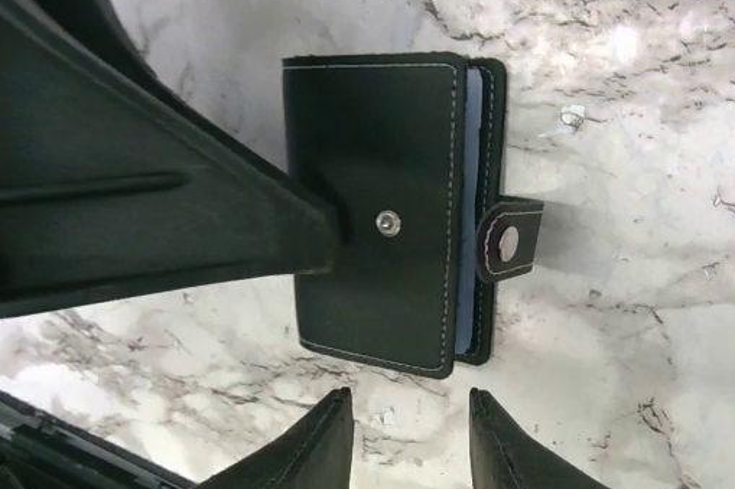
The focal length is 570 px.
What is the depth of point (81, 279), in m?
0.125
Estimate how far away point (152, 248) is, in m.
0.127
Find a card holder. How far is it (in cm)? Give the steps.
Pixel: (387, 142)
Endpoints: (407, 55), (425, 375)
Apparent size = sqrt((425 - 407)^2 + (375 - 55)^2) = 321 px
Real size: about 10.4 cm
Depth = focal length * real size / apparent size = 570 * 10.4 / 321 = 18.5 cm
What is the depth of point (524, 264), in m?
0.171
